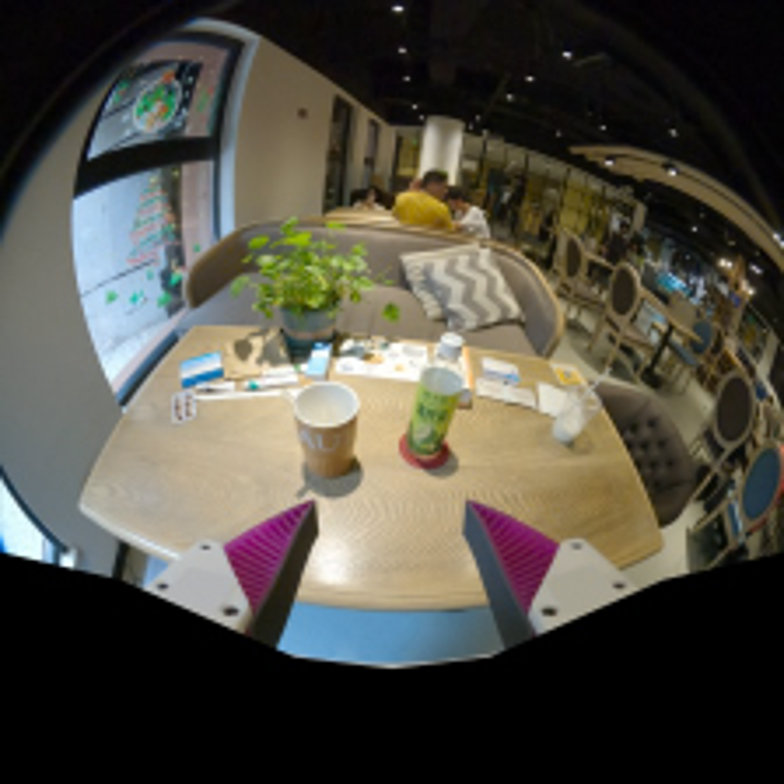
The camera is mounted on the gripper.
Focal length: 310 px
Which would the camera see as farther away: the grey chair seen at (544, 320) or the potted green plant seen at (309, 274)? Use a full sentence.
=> Comparing how far the grey chair seen at (544, 320) and the potted green plant seen at (309, 274) are from the camera, the farther is the grey chair.
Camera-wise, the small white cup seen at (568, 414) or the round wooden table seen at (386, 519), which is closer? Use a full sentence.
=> Measured from the camera, the closer of the small white cup seen at (568, 414) and the round wooden table seen at (386, 519) is the round wooden table.
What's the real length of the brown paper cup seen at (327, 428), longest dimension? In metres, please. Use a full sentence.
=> The longest side of the brown paper cup seen at (327, 428) is approximately 0.143 m.
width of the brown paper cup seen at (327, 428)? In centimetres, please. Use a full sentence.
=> For the brown paper cup seen at (327, 428), the width is 7.3 cm.
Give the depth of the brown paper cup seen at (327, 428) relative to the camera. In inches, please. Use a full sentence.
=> The z-distance from the camera to the brown paper cup seen at (327, 428) is 14.7 in.
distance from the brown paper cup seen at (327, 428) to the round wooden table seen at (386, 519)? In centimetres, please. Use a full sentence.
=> In the real scene, the brown paper cup seen at (327, 428) and the round wooden table seen at (386, 519) are separated by 16.4 cm, point to point.
